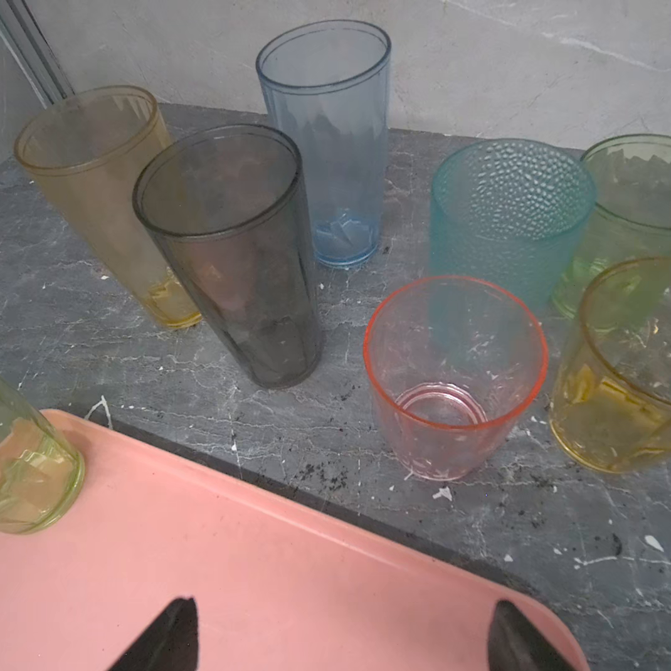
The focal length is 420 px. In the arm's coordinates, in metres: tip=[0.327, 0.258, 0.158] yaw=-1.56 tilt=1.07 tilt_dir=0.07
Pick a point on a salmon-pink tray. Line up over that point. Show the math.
Salmon-pink tray: pixel (345, 628)
Where the gripper would land: (367, 655)
Gap right in the picture ≈ -0.011 m
Gap up in the picture ≈ 0.012 m
Picture right, in the arm's axes = (cos(yaw), sin(yaw)) = (cos(-1.56), sin(-1.56)) = (0.011, -1.000)
Picture up, in the arm's axes = (-sin(yaw), cos(yaw)) = (1.000, 0.011)
Move = gap right × picture right + gap up × picture up = -0.011 × (0.011, -1.000) + 0.012 × (1.000, 0.011) = (0.012, 0.011) m
Target = tip + move = (0.327, 0.258) + (0.012, 0.011) = (0.339, 0.269) m
Length of the move = √(0.012² + 0.011²) = 0.016 m
Lined up before moving (within 0.02 m)? 0.016 < 0.02, so yes
